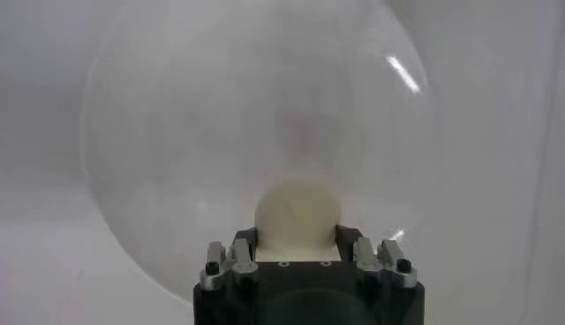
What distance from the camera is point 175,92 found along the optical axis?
24.2 cm

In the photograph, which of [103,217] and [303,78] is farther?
[303,78]

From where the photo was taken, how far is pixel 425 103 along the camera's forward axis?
0.940 ft

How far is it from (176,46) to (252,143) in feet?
0.334

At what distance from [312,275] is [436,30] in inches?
11.56

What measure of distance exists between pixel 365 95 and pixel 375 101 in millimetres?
12

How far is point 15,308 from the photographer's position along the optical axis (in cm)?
23.0

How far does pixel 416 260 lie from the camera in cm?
32.4

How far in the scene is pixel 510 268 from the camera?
0.373 meters

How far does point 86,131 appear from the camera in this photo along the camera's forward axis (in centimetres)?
22.1

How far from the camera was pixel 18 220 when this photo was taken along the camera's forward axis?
0.226 m

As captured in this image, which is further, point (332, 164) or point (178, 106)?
point (332, 164)

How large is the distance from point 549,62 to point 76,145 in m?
0.514

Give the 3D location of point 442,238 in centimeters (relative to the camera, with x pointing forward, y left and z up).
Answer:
(33.3, -18.2, -8.2)

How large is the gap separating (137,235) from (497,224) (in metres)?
0.405

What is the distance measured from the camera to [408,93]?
0.928 feet

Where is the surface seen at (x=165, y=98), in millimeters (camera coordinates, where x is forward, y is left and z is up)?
(241, 99, 58)

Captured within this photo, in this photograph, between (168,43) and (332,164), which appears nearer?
(168,43)

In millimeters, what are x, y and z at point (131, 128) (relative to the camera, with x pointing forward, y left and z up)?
(234, 124, 32)

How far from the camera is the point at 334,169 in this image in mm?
287

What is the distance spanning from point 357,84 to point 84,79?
23.7 cm
